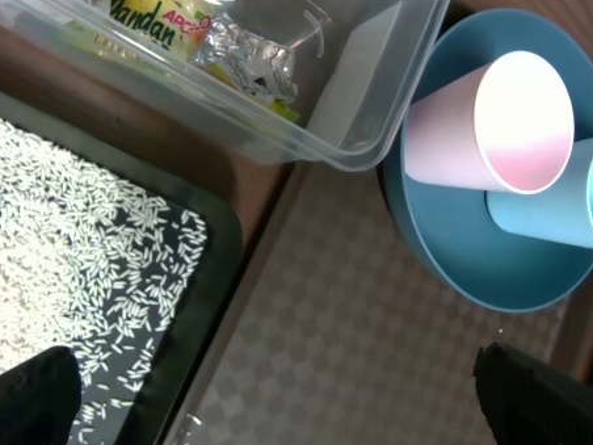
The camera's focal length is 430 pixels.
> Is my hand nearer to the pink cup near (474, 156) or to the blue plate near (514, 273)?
the pink cup
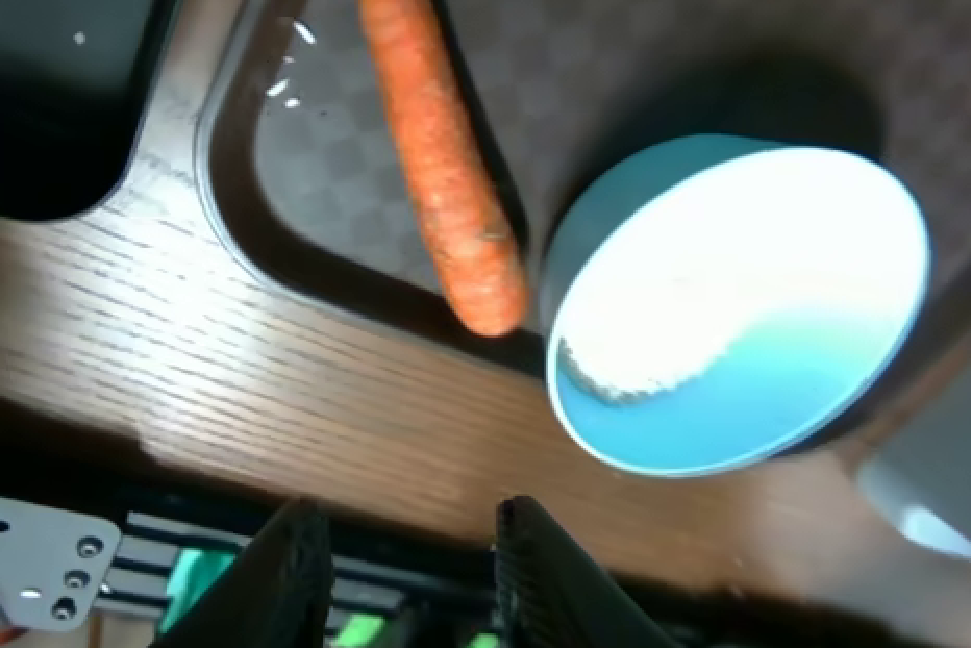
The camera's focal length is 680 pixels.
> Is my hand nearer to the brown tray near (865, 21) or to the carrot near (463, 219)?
the carrot
